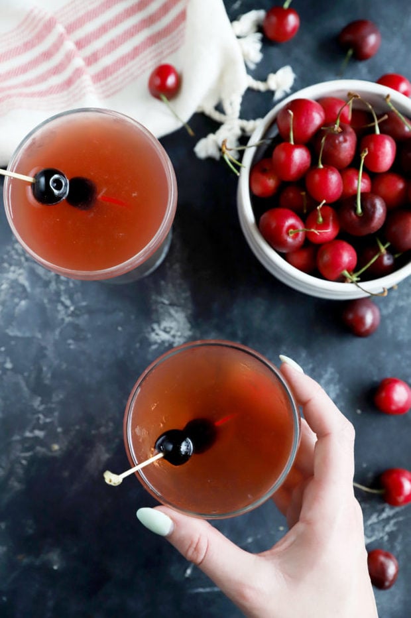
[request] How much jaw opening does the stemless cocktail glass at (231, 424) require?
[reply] 8.6 cm
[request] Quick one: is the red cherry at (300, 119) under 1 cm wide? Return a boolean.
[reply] false
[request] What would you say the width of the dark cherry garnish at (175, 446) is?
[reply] 1.7 cm
